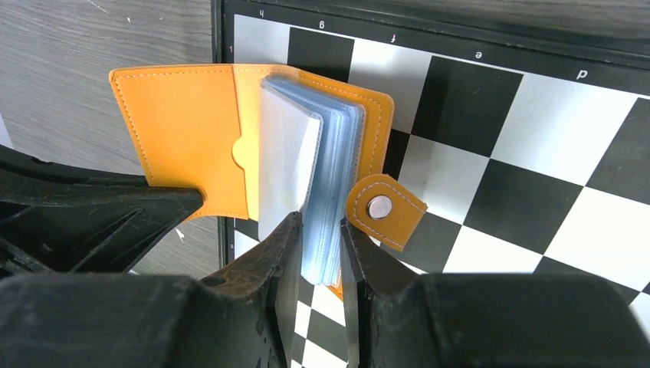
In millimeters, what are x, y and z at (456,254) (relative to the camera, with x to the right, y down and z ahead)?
(65, 35, 166)

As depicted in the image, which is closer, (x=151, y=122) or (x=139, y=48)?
(x=151, y=122)

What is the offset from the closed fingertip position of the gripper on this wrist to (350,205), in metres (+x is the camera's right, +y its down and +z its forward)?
(0.012, -0.009, -0.019)

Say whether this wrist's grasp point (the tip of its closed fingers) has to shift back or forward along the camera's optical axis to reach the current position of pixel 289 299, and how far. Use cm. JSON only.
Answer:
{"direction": "back", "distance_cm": 3.9}

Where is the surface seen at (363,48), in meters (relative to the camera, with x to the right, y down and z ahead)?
(0.017, -0.062, 0.150)

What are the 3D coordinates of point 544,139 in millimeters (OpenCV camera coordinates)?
(85, -18, 129)

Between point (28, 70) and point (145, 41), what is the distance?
20.3 cm

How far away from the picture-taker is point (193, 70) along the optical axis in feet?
0.552

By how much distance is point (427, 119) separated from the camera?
0.485 feet

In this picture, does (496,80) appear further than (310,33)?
No

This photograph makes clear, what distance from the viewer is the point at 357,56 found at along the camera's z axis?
0.152 metres

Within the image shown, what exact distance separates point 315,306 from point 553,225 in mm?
157

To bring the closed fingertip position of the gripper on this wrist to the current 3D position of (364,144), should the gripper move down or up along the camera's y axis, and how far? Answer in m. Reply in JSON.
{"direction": "up", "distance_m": 0.034}

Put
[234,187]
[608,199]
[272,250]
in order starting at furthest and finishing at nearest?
[234,187]
[608,199]
[272,250]

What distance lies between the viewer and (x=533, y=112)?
0.128 m

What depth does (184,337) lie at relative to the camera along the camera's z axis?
37mm

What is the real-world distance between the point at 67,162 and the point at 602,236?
1.590 feet

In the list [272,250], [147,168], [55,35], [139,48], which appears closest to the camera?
[272,250]

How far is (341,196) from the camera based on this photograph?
0.146 meters

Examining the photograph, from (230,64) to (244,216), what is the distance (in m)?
0.099

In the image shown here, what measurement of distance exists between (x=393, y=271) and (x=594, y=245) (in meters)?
0.105

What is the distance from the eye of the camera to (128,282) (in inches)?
1.34

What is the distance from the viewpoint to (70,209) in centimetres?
16.4

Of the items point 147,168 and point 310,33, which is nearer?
point 310,33

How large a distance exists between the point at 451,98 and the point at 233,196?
14.2 cm

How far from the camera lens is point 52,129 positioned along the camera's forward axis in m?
0.368

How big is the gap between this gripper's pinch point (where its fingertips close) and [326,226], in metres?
0.005
